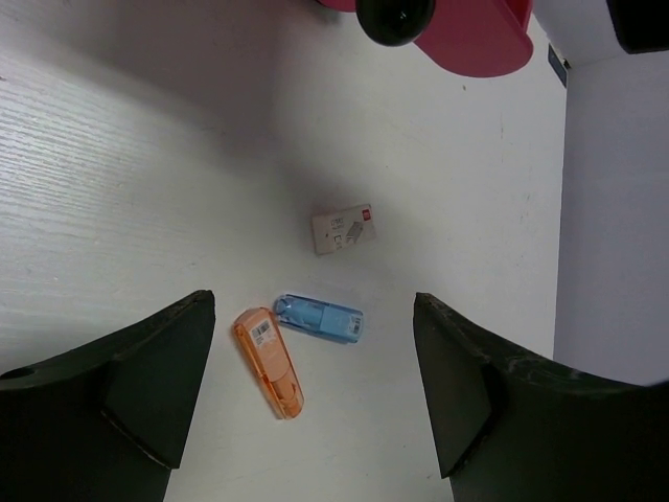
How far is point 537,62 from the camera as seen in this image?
655 millimetres

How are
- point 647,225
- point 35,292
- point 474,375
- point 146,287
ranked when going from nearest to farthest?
1. point 474,375
2. point 35,292
3. point 146,287
4. point 647,225

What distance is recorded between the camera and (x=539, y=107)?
2.177 ft

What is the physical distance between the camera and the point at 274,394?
0.28 m

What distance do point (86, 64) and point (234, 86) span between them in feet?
0.28

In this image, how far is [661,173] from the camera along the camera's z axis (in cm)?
68.9

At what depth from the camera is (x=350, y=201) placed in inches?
13.46

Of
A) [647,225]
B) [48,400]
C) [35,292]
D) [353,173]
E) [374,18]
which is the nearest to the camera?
[48,400]

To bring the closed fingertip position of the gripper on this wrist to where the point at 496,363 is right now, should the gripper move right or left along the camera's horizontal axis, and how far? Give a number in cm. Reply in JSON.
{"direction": "right", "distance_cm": 3.9}

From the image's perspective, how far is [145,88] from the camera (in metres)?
0.22

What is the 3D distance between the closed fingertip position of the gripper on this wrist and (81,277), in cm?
12.9

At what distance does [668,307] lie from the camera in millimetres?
651

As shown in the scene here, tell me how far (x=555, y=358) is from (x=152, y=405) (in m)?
0.80

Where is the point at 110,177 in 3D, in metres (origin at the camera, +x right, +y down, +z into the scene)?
(-0.113, -0.040, 0.212)

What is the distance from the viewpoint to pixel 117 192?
21.5cm

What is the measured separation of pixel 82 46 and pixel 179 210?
9.3 cm

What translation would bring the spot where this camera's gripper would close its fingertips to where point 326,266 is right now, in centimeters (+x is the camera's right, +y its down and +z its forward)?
(0.5, -0.8, 17.4)

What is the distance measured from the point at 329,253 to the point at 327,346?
0.07 metres

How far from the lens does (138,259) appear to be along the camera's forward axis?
0.22 m

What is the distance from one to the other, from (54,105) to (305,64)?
175 millimetres

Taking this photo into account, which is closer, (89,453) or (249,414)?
(89,453)

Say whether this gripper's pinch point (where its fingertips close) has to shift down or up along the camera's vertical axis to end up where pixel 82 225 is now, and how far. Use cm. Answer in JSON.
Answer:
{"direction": "up", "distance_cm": 3.2}

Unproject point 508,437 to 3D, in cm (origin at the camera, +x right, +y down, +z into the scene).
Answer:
(3.2, 3.2, 7.1)

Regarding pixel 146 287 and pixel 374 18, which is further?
pixel 146 287

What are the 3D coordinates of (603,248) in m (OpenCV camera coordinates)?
(0.494, -0.012, 0.724)

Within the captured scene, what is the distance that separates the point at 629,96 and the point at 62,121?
0.90 m

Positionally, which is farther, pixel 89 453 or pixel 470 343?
pixel 470 343
